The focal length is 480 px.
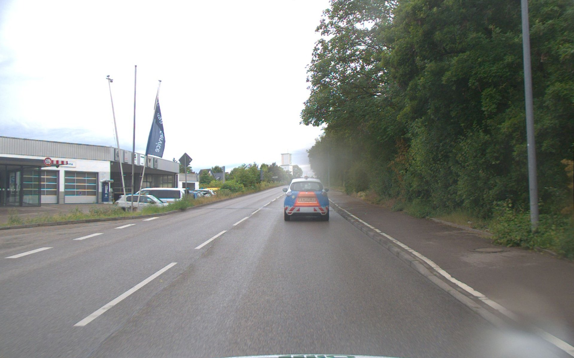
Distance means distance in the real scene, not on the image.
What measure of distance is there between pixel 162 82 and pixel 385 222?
1614 centimetres

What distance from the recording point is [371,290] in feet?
22.2

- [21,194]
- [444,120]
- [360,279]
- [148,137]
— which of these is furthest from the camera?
[21,194]

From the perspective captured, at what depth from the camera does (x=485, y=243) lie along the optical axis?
1021 centimetres

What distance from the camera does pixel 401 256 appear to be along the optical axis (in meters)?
9.58

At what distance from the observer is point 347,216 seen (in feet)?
62.3

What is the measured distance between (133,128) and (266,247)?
15410mm

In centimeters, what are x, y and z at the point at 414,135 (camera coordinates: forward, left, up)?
(1806, -459, 145)

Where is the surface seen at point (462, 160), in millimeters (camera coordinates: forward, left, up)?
(13476, -4782, 410)

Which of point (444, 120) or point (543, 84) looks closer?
point (543, 84)

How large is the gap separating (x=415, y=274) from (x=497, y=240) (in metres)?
3.33

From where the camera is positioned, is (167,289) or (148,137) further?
(148,137)

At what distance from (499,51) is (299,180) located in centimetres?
829

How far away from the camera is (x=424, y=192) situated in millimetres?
18341

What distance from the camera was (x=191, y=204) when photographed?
26.7m

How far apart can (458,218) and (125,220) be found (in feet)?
40.4

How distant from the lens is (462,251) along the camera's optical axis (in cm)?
913

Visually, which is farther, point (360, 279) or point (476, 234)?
point (476, 234)

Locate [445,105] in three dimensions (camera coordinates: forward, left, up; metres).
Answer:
(13.36, -4.26, 1.87)

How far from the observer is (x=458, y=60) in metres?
11.6

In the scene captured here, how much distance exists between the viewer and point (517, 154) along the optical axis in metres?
10.6

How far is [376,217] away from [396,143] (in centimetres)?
761

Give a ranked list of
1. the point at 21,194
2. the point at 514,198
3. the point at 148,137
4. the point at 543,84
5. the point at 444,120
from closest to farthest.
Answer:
the point at 543,84 → the point at 514,198 → the point at 444,120 → the point at 148,137 → the point at 21,194
